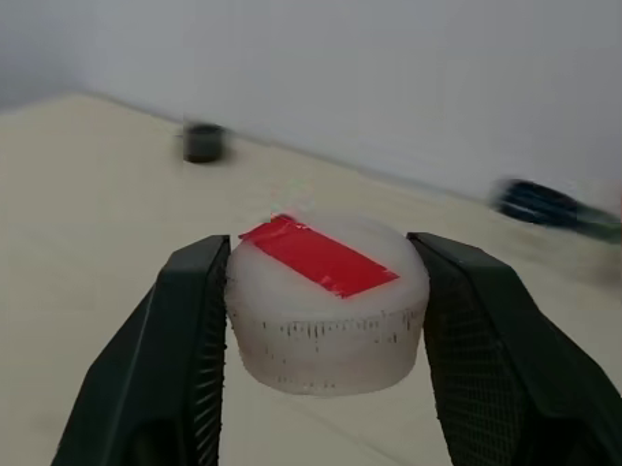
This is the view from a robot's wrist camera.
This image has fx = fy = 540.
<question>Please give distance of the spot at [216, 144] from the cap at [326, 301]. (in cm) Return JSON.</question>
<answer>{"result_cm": 59.0}</answer>
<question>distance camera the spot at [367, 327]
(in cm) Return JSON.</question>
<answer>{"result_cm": 8.2}</answer>
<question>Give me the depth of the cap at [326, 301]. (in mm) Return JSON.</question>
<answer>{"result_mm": 83}</answer>
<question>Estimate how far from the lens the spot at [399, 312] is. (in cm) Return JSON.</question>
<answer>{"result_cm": 8.4}</answer>
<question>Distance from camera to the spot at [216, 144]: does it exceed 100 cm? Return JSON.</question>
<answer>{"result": false}</answer>
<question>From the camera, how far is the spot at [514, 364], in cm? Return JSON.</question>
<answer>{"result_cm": 6.6}</answer>
